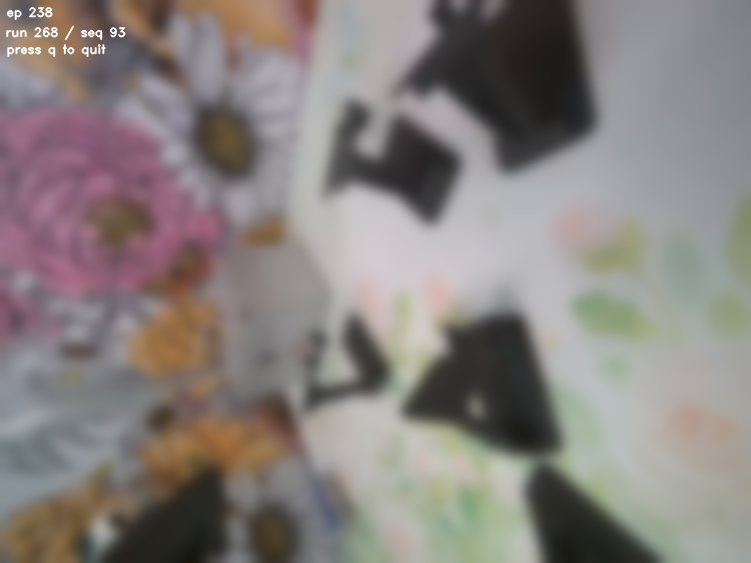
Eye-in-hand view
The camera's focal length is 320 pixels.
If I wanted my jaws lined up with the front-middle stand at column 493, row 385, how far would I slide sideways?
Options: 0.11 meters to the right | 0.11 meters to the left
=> 0.11 meters to the right
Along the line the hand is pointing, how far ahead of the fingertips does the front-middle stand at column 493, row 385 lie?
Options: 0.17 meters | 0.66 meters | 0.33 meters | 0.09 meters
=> 0.17 meters
